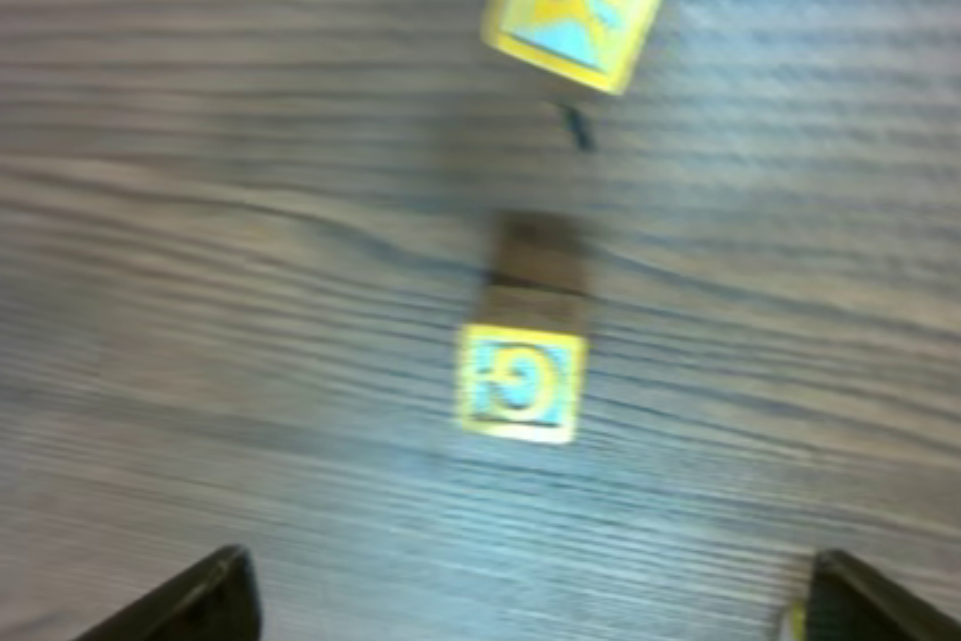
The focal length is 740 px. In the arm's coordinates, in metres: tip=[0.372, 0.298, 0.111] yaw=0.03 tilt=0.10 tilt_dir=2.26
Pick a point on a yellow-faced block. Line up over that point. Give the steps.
Yellow-faced block: at (522, 340)
Spot straight below the gripper: (552, 339)
Gap right in the image ≈ -0.007 m
Gap up in the image ≈ -0.001 m
Image right, in the arm's axes = (cos(yaw), sin(yaw)) = (cos(0.03), sin(0.03)) = (1.000, 0.030)
Image up, in the arm's axes = (-sin(yaw), cos(yaw)) = (-0.030, 1.000)
Move = gap right × image right + gap up × image up = -0.007 × (1.000, 0.030) + (-0.001) × (-0.030, 1.000) = (-0.007, -0.001) m
New position = tip + move = (0.372, 0.298) + (-0.007, -0.001) = (0.365, 0.297) m
Length of the move = √((-0.007)² + (-0.001)²) = 0.007 m
Lined up already (within 0.02 m)? 0.007 < 0.02, so yes
